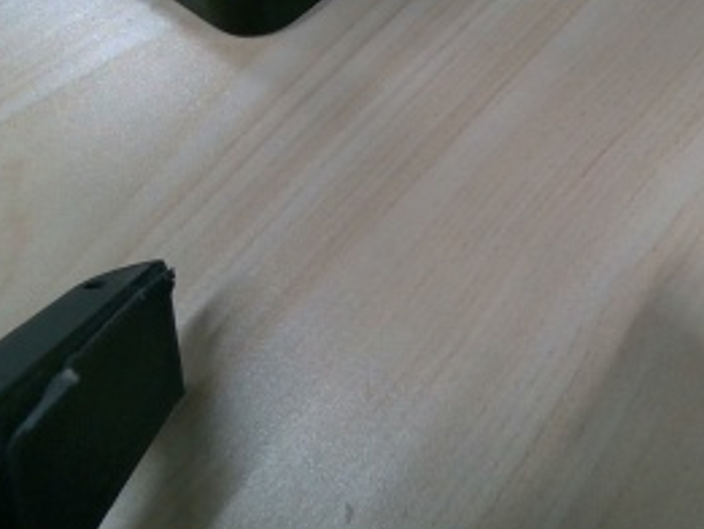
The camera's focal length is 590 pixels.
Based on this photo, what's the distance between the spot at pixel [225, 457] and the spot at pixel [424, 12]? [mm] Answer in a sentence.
Between the spot at pixel [225, 457] and the spot at pixel [424, 12], the distance is 103 mm.
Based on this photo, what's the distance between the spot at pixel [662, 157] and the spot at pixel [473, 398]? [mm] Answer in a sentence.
Between the spot at pixel [662, 157] and the spot at pixel [473, 398], the distance is 63 mm.
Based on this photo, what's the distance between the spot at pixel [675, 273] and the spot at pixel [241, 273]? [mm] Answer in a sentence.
Between the spot at pixel [675, 273] and the spot at pixel [241, 273], the distance is 79 mm.
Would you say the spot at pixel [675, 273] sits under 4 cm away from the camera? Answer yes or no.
No.
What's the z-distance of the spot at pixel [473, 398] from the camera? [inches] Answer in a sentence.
The range from the camera to the spot at pixel [473, 398] is 3.8 in.
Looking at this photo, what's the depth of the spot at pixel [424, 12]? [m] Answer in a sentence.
Seen from the camera, the spot at pixel [424, 12] lies at a depth of 0.132 m.
